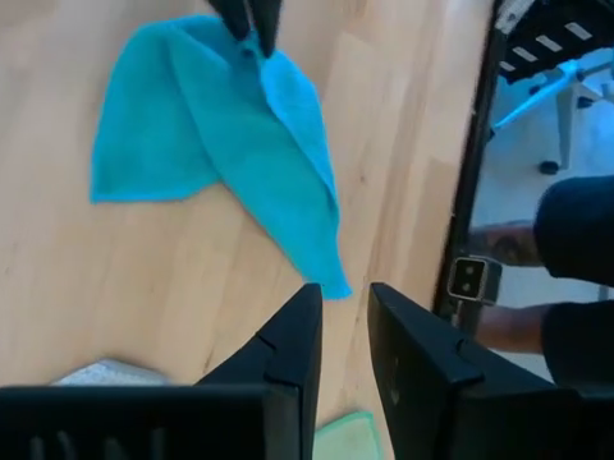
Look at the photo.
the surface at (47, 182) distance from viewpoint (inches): 12.4
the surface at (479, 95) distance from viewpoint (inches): 19.6
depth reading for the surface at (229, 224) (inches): 14.7
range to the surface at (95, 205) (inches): 12.9
